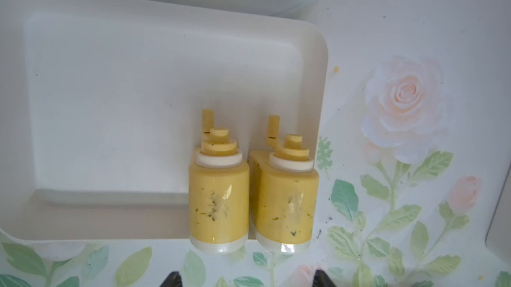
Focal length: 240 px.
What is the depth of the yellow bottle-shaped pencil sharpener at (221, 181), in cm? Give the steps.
True size: about 4.3 cm
Edges: (189, 181), (248, 181)
Size in the image = 248 - 189 = 59 px
Distance from the camera = focal length * true size / size in the image = 240 * 4.3 / 59 = 17.5 cm
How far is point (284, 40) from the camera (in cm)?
23.7
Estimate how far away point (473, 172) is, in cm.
29.9
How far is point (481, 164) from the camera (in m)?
0.298
